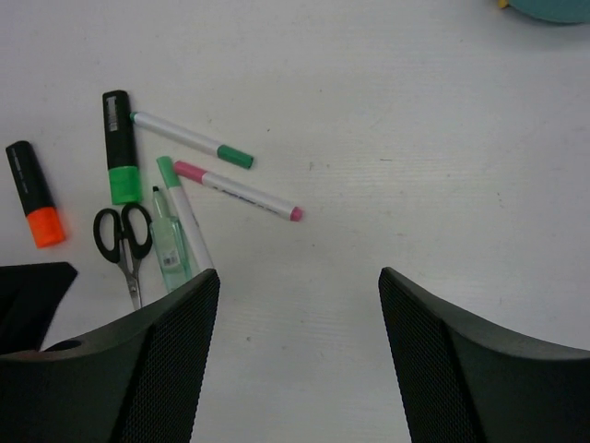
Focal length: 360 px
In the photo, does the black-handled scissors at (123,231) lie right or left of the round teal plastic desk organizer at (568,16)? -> left
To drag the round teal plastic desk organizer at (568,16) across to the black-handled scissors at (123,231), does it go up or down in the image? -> down
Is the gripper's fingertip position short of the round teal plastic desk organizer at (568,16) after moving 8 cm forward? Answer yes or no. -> yes
